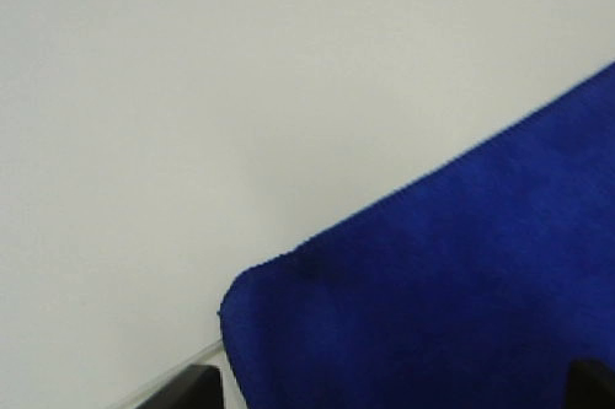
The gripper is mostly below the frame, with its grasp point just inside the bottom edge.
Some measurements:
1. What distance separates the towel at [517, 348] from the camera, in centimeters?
21 centimeters from the camera.
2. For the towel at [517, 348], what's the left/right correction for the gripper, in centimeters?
My estimate is 4 centimeters right.
